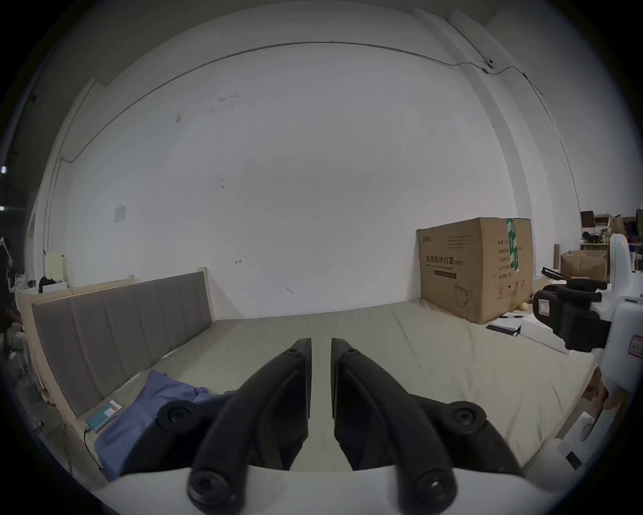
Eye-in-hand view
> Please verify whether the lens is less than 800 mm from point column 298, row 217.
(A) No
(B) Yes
(A) No
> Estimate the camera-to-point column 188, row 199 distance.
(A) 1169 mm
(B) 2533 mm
(A) 1169 mm
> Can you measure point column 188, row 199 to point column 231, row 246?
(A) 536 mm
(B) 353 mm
(A) 536 mm
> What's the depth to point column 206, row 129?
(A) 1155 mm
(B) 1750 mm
(A) 1155 mm
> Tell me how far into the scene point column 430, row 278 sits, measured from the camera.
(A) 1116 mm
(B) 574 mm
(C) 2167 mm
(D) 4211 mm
(A) 1116 mm
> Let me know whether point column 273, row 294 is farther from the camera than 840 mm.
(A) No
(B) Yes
(B) Yes
